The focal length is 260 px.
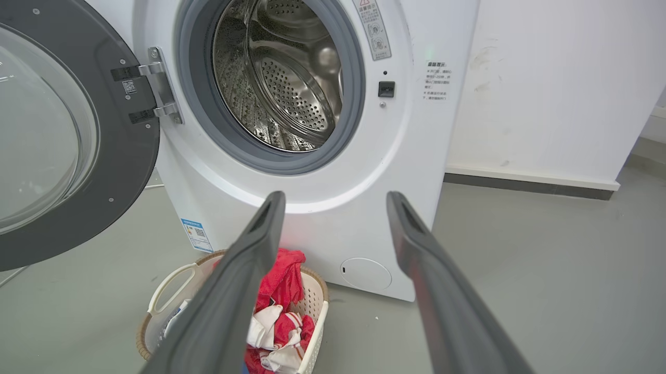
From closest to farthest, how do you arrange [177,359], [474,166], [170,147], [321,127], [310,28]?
1. [177,359]
2. [170,147]
3. [310,28]
4. [321,127]
5. [474,166]

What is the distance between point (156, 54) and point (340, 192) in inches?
16.16

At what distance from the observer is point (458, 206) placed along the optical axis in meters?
0.894

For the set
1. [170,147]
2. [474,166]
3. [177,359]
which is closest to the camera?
[177,359]

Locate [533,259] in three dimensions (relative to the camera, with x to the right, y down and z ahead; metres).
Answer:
(0.553, 0.207, 0.685)

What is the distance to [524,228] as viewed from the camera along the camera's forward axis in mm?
785

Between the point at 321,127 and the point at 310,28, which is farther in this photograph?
the point at 321,127

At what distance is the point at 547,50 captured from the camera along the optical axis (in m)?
0.717

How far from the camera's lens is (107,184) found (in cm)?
45.2

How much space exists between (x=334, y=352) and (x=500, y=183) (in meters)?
0.844

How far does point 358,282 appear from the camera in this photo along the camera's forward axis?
58.6 centimetres

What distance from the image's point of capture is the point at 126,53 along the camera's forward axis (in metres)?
0.411

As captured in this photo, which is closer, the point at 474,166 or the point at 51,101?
the point at 51,101

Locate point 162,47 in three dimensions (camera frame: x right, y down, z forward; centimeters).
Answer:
(-29.5, -24.2, 44.5)

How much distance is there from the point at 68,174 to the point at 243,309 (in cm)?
52.6

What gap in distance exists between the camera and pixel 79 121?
390mm

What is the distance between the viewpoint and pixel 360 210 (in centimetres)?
46.9

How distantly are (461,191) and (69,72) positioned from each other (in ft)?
3.573

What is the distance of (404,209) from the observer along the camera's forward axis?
97 millimetres

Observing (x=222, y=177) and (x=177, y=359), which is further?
(x=222, y=177)

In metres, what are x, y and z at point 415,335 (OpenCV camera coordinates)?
(0.180, 0.319, 0.535)

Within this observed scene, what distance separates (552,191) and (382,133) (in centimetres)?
89.8

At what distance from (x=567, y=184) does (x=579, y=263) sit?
34.4 centimetres
